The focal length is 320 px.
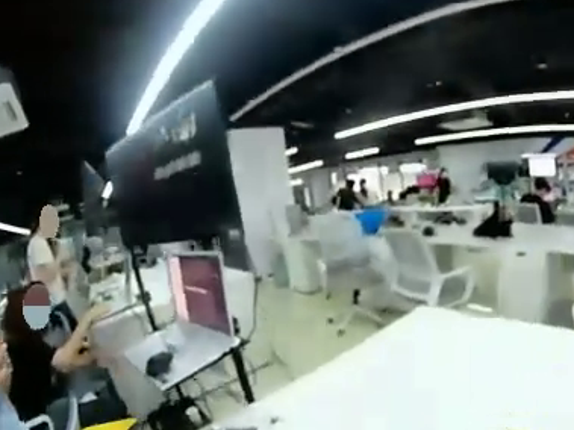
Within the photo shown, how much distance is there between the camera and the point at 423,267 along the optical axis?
1850mm

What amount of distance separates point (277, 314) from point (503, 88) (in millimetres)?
4227

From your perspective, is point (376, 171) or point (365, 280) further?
point (376, 171)

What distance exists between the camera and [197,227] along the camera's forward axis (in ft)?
2.437

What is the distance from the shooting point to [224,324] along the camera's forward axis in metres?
0.798

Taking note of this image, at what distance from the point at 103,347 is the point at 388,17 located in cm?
332.6

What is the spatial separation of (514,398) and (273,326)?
8.902 feet

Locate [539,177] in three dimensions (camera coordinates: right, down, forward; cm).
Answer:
(347.2, -74.7, 346.7)

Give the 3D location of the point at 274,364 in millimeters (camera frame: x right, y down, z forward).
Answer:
(-103, 1121, 2234)

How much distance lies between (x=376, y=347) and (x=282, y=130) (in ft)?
15.466

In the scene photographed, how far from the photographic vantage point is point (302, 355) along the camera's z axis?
90.39 inches

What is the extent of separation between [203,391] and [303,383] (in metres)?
1.539

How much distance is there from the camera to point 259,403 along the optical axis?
68.3 cm

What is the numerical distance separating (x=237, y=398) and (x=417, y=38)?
3.537 m

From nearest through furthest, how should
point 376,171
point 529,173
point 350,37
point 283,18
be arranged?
point 283,18 < point 350,37 < point 529,173 < point 376,171

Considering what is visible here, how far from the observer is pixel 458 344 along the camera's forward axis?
77.7 cm

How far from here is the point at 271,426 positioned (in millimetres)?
588

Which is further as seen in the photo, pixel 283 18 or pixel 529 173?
pixel 529 173

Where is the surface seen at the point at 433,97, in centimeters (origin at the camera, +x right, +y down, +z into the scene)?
(205.5, -182.1, 412.7)

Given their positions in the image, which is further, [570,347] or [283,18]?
[283,18]

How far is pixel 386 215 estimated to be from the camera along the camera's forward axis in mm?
3105

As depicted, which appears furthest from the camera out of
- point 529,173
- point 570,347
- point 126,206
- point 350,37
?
point 529,173

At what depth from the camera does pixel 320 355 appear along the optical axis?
2242mm
